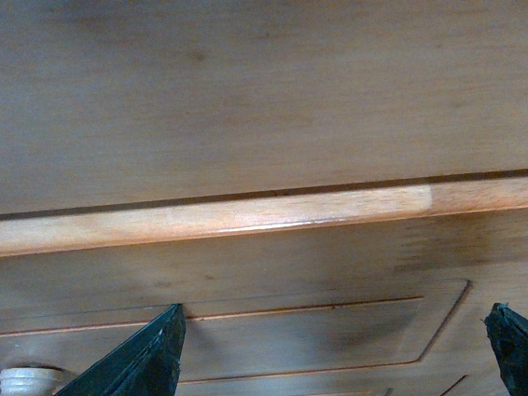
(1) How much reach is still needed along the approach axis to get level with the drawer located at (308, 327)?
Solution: 0.3 in
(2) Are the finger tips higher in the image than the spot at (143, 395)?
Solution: yes
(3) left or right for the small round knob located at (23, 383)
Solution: left
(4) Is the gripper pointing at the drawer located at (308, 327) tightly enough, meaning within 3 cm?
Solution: yes
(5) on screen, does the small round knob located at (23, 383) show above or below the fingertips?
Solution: below
